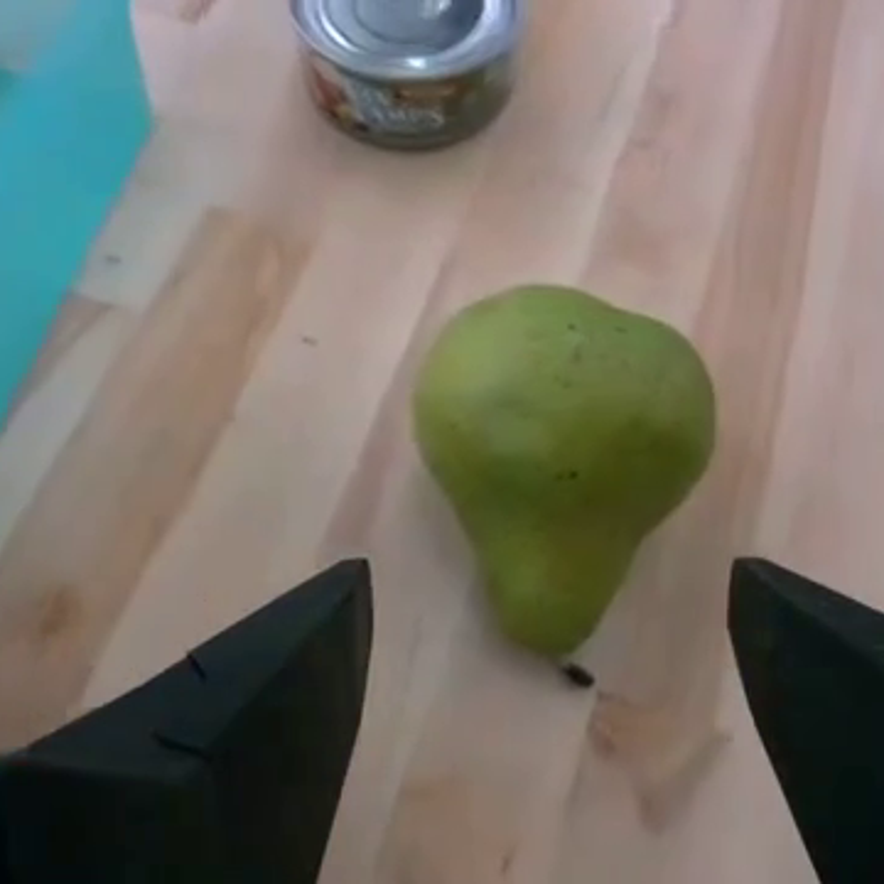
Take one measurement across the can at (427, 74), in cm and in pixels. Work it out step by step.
Physical size ~ 7.4 cm
Opposite edges: (305, 74), (511, 74)
Size in pixels = 511 - 305 = 206 px
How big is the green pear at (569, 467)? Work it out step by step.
Physical size ~ 7.1 cm
Opposite edges: (422, 366), (655, 526)
Size in pixels = sqrt((655 - 422)**2 + (526 - 366)**2) = 283 px
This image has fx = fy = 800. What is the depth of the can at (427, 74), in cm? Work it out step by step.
Distance = focal length * physical size / size in pixels = 800 * 7.4 / 206 = 28.7 cm
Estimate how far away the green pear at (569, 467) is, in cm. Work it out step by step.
Distance = focal length * physical size / size in pixels = 800 * 7.1 / 283 = 20.1 cm
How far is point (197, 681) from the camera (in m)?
0.069
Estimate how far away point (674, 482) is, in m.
0.193
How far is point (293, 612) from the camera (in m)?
0.086
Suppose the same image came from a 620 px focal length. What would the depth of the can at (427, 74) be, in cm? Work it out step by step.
Distance = focal length * physical size / size in pixels = 620 * 7.4 / 206 = 22.3 cm
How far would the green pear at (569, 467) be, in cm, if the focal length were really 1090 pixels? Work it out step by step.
Distance = focal length * physical size / size in pixels = 1090 * 7.1 / 283 = 27.3 cm
